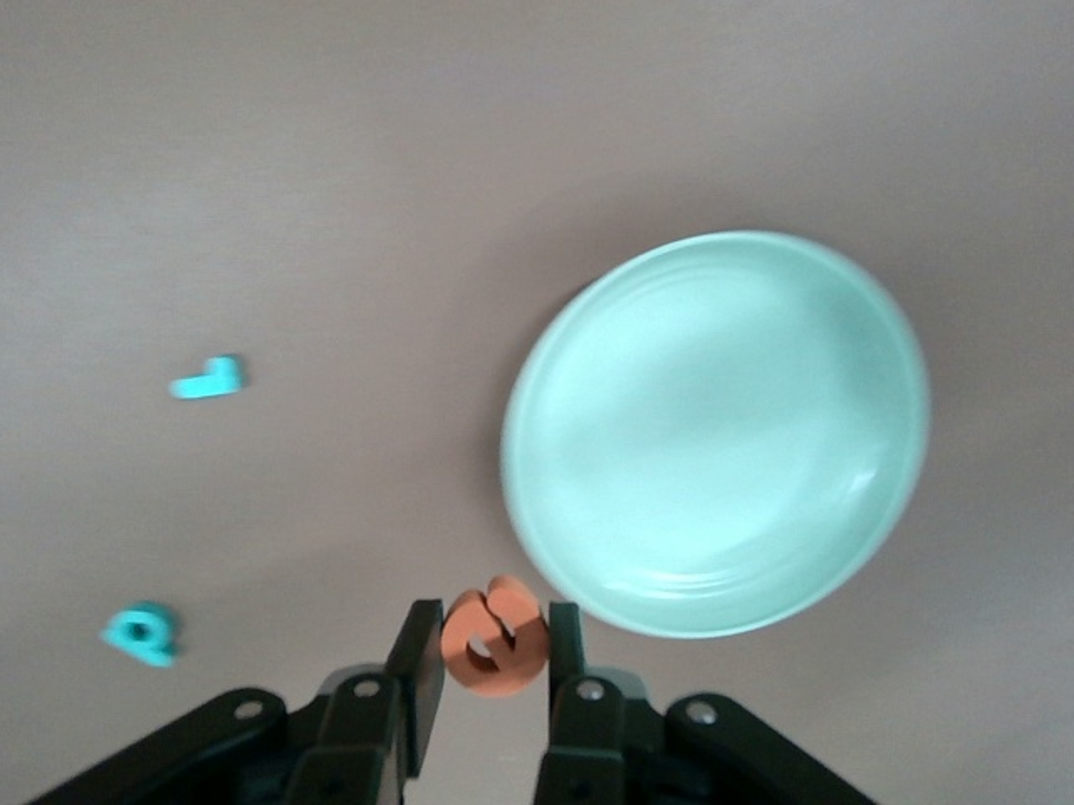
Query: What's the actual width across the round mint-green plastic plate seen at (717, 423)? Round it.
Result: Just about 8 inches.
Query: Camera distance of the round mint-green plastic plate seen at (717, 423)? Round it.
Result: 13 inches, roughly.
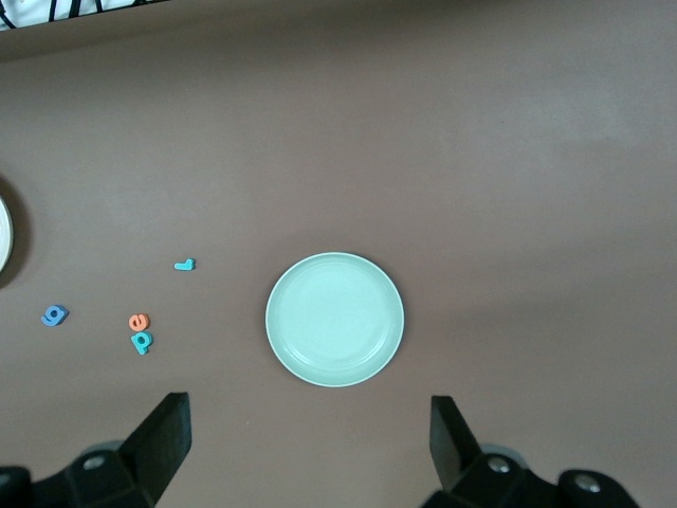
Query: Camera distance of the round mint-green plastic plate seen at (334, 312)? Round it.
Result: 24 inches, roughly.
